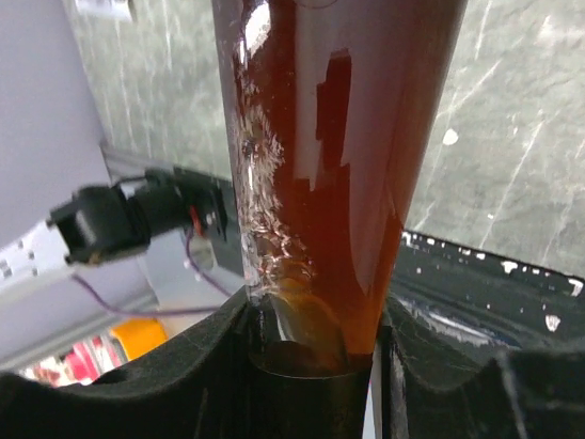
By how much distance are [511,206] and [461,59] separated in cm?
9.1

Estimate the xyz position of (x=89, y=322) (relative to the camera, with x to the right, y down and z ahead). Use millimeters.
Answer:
(-377, 192, 898)

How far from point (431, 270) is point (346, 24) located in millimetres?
282

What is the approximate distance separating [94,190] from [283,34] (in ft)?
1.702

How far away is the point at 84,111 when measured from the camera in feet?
2.639

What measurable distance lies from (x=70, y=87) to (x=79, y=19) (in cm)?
12.0

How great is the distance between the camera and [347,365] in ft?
0.342

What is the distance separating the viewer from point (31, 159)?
77.3 centimetres

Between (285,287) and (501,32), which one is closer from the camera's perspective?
(285,287)

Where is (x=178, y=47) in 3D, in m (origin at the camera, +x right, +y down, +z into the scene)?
(-0.120, -0.183, 0.511)

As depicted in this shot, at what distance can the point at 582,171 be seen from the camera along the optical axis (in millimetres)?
225

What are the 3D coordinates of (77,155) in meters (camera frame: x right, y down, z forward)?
(-0.357, -0.106, 0.813)

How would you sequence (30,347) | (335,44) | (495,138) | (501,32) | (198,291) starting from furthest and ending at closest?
(30,347) → (198,291) → (495,138) → (501,32) → (335,44)

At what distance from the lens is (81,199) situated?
53.6 centimetres

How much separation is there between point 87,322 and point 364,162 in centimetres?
92.2

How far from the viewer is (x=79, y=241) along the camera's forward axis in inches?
20.95

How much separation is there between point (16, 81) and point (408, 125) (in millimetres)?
807

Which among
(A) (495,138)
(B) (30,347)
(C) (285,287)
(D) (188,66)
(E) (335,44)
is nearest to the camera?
(E) (335,44)

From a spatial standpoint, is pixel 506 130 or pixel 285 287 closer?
pixel 285 287

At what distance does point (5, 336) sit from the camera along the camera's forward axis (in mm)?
820

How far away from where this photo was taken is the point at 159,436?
0.063 meters

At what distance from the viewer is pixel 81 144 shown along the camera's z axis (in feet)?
2.664
